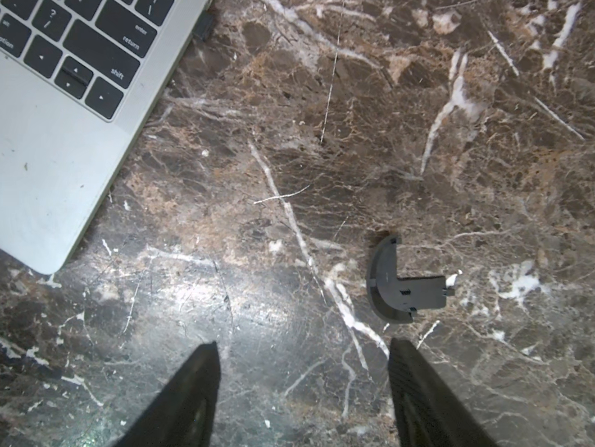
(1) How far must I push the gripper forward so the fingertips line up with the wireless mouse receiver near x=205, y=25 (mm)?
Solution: The wireless mouse receiver near x=205, y=25 is 122mm ahead.
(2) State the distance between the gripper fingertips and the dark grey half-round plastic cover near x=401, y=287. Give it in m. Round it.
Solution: About 0.11m straight-line.
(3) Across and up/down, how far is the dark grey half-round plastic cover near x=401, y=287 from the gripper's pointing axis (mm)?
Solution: Go 61mm right and 51mm down.
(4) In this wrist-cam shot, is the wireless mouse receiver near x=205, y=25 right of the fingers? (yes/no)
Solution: no
